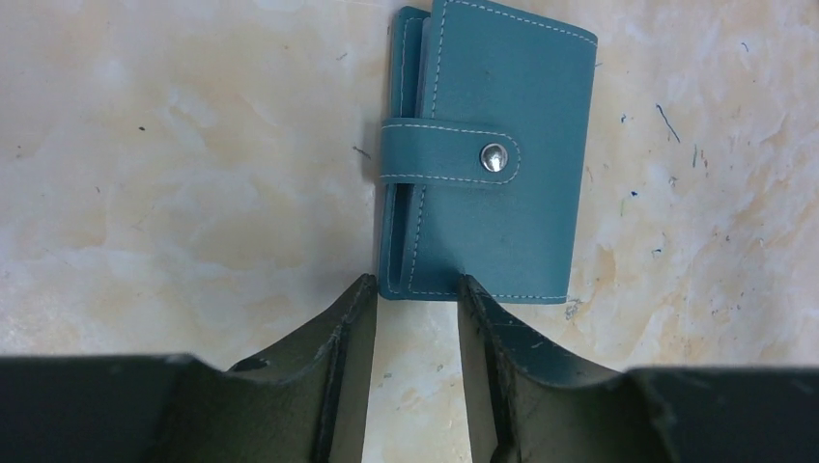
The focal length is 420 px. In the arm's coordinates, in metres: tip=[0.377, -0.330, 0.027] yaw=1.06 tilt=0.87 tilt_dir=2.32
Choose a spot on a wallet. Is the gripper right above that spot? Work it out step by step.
Wallet: pixel (485, 127)
Where the gripper would land: (416, 285)
Offset right in the image ≈ 0.020 m
Offset up in the image ≈ 0.055 m
Image right, in the arm's axes = (cos(yaw), sin(yaw)) = (cos(1.06), sin(1.06)) = (0.489, 0.872)
Image up, in the arm's axes = (-sin(yaw), cos(yaw)) = (-0.872, 0.489)
Move = offset right × image right + offset up × image up = 0.020 × (0.489, 0.872) + 0.055 × (-0.872, 0.489) = (-0.038, 0.044) m
New position = tip + move = (0.377, -0.330) + (-0.038, 0.044) = (0.339, -0.286) m
Distance to move = √((-0.038)² + 0.044²) = 0.058 m
Lined up (within 0.02 m)? 0.058 ≥ 0.02, so no
